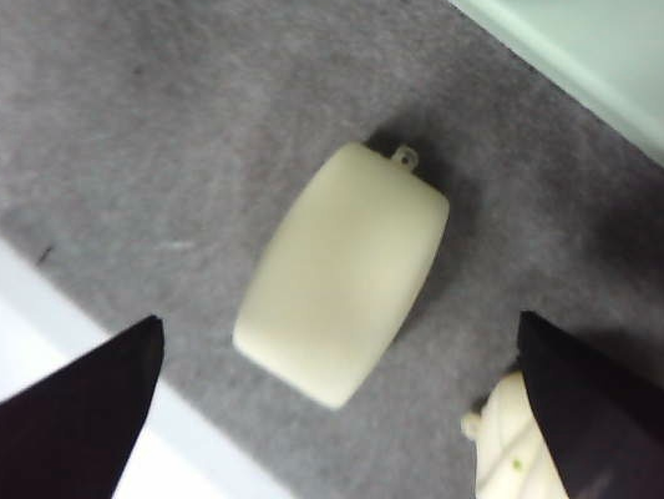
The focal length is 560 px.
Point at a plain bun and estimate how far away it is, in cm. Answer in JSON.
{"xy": [343, 276], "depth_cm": 12.7}
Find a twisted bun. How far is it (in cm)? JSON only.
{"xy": [507, 449], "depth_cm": 14.2}
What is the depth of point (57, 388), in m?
0.090
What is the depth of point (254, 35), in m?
0.159
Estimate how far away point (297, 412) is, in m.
0.176
